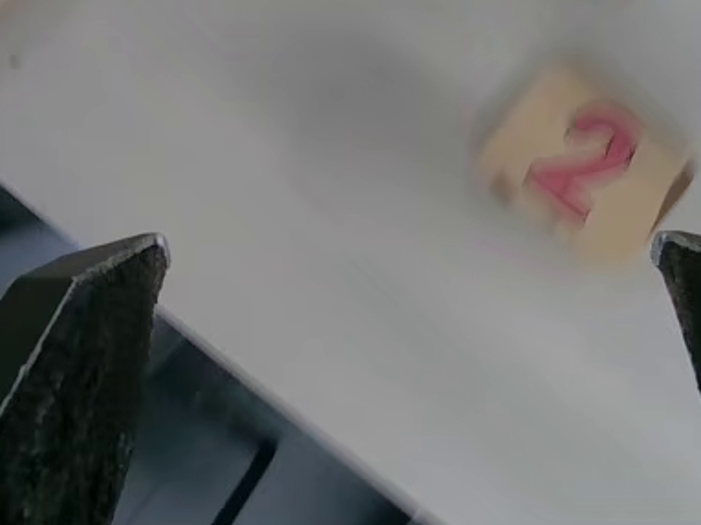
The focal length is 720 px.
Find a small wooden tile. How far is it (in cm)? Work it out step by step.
Pixel: (571, 160)
Endpoints: (509, 111), (657, 221)
Size in pixels = sqrt((657 - 509)^2 + (221 - 111)^2) = 184 px
Actual size ≈ 3.6 cm
Depth = focal length * actual size / size in pixels = 720 * 3.6 / 184 = 14.1 cm
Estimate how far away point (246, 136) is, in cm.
14.7
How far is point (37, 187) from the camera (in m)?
0.150
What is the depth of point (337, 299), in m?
0.147
